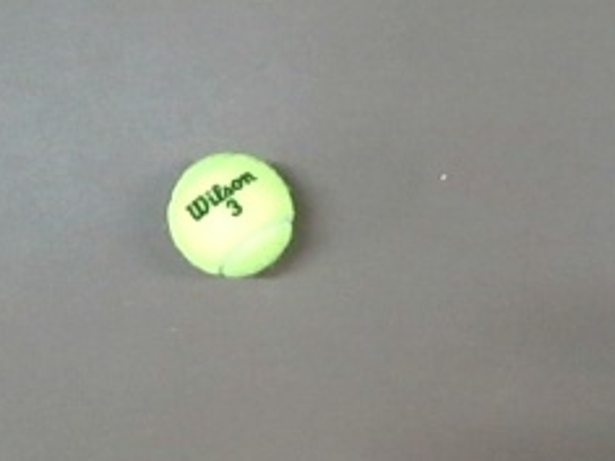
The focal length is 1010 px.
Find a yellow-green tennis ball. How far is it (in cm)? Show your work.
Location: (230, 207)
Opposite edges: (168, 216), (293, 216)
Apparent size = 293 - 168 = 125 px
Actual size ~ 6.7 cm
Depth = focal length * actual size / apparent size = 1010 * 6.7 / 125 = 54.1 cm
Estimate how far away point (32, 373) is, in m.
0.605
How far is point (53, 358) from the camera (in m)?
0.603
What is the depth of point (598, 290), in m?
0.596
